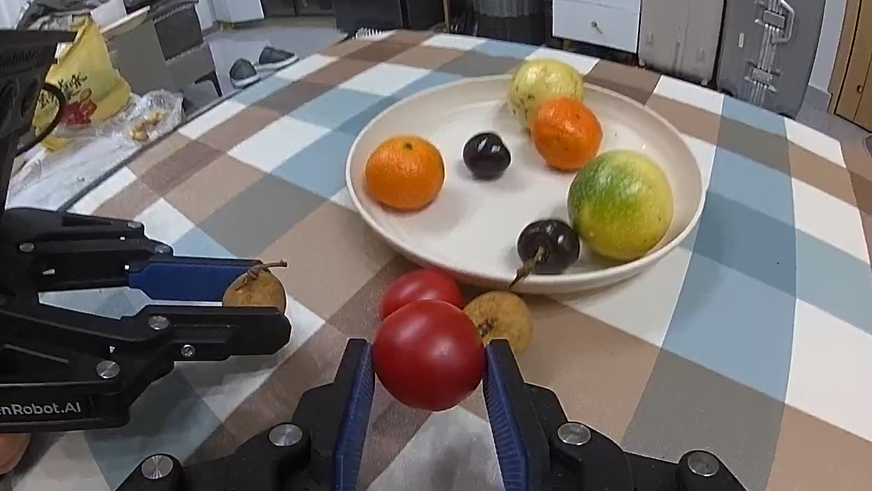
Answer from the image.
Operator: Shove the orange seen at [404, 174] away from the yellow-green fruit seen at [620, 199]: does it go right or left in this picture?
1: right
2: left
Robot: 2
Operator: To reach the orange seen at [404, 174] starting at the yellow-green fruit seen at [620, 199], which would be the wrong way to move in the image, right or left?
1: left
2: right
Robot: 2
